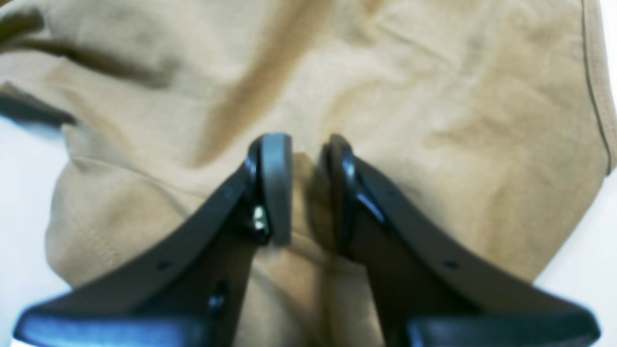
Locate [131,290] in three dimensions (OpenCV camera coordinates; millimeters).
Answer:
(-33, 22, 49)

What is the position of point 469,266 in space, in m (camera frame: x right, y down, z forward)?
(0.033, 0.019, 0.055)

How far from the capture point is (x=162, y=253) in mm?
59

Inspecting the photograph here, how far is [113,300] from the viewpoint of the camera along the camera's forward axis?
4.6 cm

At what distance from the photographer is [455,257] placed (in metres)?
0.06

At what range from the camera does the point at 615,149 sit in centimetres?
11.7

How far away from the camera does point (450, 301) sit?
0.05 metres

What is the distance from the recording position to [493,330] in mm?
38

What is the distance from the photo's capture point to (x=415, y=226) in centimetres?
6.6

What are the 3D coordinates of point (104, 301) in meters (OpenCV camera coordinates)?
(-0.036, 0.023, 0.046)

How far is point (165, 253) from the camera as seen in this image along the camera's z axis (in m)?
0.06

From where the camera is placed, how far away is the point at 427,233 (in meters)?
0.07
